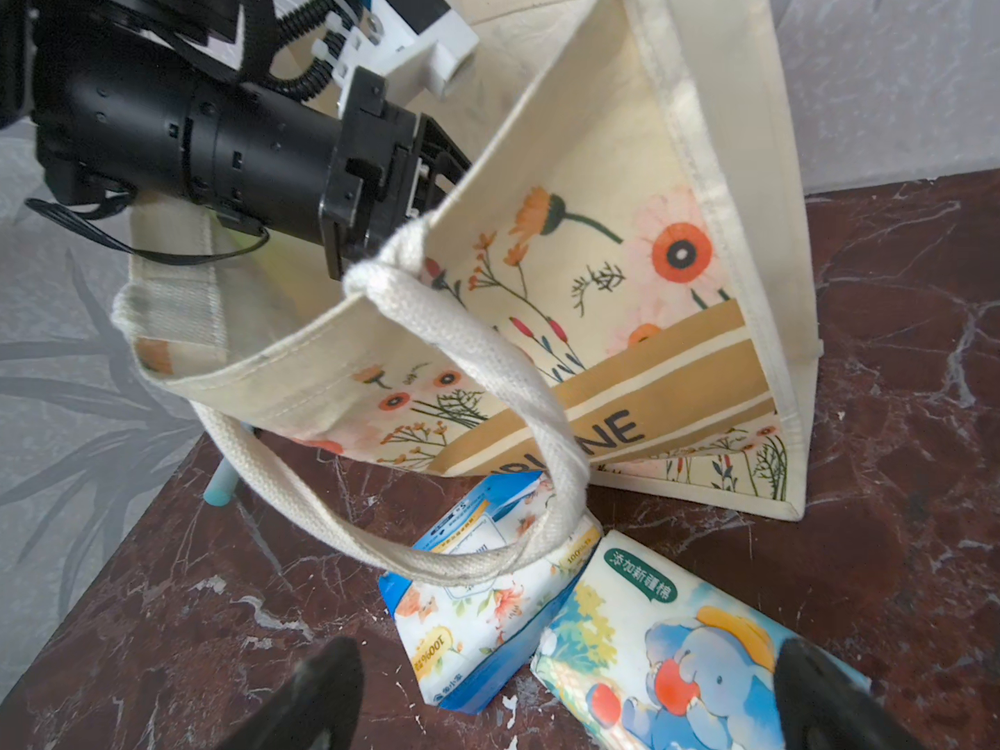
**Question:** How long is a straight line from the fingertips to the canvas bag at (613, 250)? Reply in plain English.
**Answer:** That's about 13 cm.

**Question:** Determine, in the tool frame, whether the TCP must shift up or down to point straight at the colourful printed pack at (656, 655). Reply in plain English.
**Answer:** The gripper should go down.

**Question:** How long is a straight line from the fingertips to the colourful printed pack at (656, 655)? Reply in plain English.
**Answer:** That's about 16 cm.

